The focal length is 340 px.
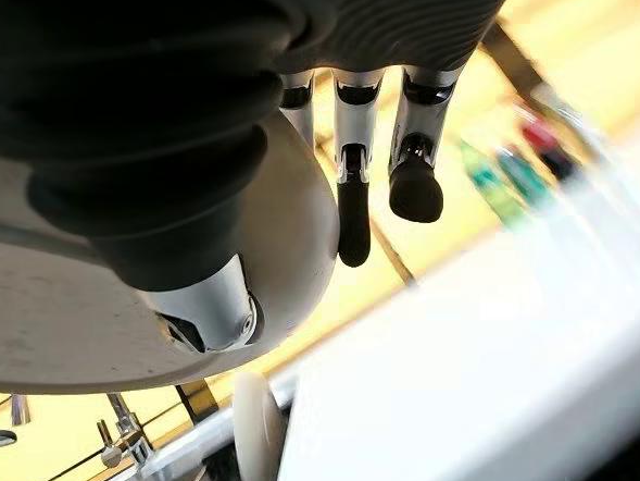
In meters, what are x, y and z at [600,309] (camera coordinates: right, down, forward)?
(0.173, 0.043, 0.220)

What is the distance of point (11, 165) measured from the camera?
63mm

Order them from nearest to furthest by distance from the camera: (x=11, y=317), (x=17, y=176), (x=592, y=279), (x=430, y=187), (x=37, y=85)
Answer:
(x=37, y=85) → (x=17, y=176) → (x=11, y=317) → (x=430, y=187) → (x=592, y=279)

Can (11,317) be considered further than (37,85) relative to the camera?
Yes

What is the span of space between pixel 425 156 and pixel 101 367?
0.136m

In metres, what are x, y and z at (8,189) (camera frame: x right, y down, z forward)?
(-0.062, -0.010, 0.066)

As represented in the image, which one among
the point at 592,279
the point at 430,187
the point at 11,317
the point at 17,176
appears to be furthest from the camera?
the point at 592,279

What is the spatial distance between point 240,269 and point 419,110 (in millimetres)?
84

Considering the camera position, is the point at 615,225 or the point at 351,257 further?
the point at 615,225

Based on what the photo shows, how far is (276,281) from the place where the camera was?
0.103 meters

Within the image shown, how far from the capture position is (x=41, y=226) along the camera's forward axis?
74mm

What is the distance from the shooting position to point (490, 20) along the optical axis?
0.084 m

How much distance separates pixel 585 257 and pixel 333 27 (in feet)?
1.038

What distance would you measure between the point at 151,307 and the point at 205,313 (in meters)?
0.012

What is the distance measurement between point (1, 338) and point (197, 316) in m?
0.065

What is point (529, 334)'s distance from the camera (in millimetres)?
241

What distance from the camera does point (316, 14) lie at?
0.061 meters

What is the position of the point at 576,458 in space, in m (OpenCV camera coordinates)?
(0.118, 0.101, 0.161)

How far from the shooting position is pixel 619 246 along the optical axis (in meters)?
0.277

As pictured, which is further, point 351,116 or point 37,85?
point 351,116

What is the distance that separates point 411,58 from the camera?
8.8 cm

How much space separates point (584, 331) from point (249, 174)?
9.25 inches

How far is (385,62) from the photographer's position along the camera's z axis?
3.54 inches
